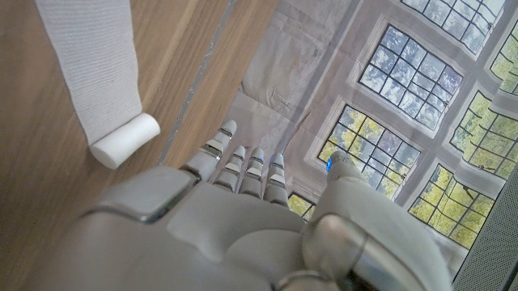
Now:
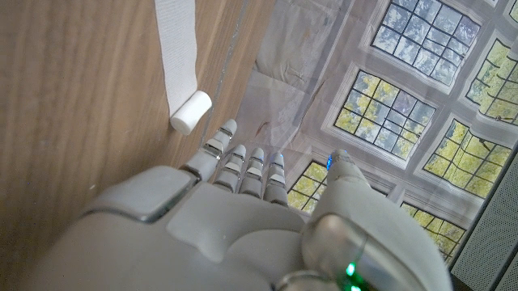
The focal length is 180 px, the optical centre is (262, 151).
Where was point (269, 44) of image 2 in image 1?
[257, 67]
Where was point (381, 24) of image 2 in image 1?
[369, 63]
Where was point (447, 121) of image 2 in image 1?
[432, 165]
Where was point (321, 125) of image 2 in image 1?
[304, 156]
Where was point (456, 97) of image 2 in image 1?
[440, 142]
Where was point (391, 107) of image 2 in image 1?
[376, 145]
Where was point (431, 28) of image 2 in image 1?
[417, 73]
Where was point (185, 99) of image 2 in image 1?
[119, 123]
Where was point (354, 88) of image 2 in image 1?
[339, 122]
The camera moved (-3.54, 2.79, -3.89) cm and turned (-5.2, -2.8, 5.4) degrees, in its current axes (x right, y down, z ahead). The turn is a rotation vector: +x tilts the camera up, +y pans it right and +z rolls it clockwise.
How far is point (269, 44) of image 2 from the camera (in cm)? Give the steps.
In image 1: (257, 67)
Lens distortion: small, but non-square pixels can throw off triangulation
Estimated depth: about 54.0 cm
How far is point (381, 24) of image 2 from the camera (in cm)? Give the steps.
In image 1: (369, 63)
Lens distortion: small, but non-square pixels can throw off triangulation
Estimated depth: about 50.7 cm
